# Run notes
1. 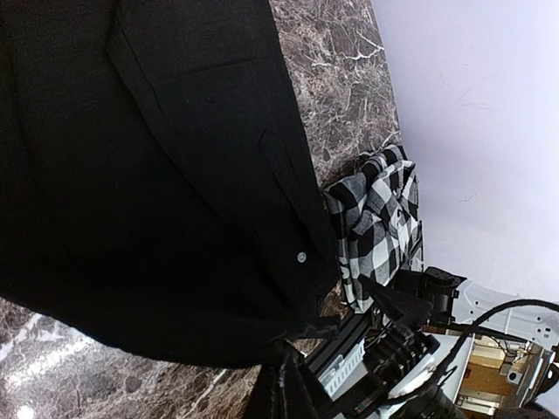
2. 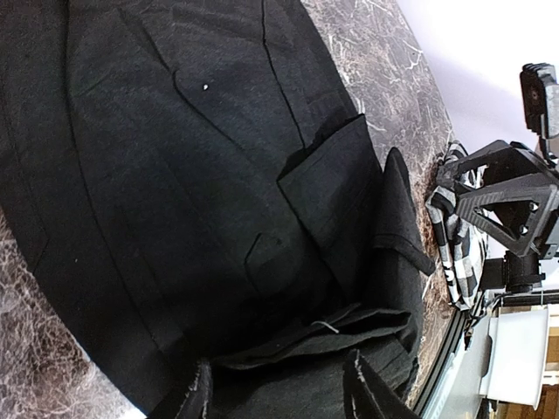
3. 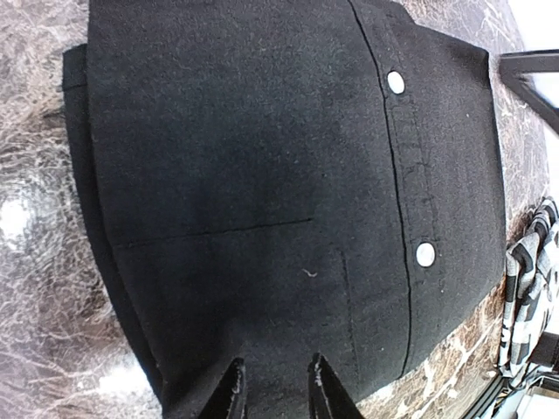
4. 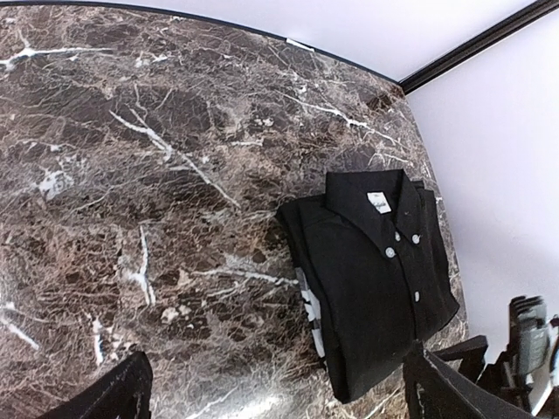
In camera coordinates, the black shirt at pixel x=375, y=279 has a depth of 302 mm.
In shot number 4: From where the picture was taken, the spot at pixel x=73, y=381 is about 181 mm away.
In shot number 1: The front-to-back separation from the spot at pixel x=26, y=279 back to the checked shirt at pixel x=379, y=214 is 253 mm.
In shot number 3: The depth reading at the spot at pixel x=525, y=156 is 317 mm.
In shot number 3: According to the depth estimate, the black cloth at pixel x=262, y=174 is 110 mm from the camera.
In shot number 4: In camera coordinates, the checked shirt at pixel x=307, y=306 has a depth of 301 mm.
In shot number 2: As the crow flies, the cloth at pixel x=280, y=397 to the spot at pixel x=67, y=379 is 96 mm.
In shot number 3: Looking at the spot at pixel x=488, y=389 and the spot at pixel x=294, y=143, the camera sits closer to the spot at pixel x=294, y=143.
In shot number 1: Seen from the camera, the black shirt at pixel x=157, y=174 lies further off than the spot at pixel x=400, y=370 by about 68 mm.
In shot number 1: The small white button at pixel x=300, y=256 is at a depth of 327 mm.
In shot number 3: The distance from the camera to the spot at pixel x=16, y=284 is 89 mm.
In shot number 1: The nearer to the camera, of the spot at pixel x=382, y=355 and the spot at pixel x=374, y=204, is the spot at pixel x=382, y=355.
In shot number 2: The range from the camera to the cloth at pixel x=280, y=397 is 116 mm.
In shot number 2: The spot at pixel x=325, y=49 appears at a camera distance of 244 mm.
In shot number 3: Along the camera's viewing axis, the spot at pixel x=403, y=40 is 153 mm out.
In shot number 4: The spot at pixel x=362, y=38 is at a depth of 514 mm.
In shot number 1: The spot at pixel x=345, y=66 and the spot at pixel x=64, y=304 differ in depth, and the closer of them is the spot at pixel x=64, y=304.
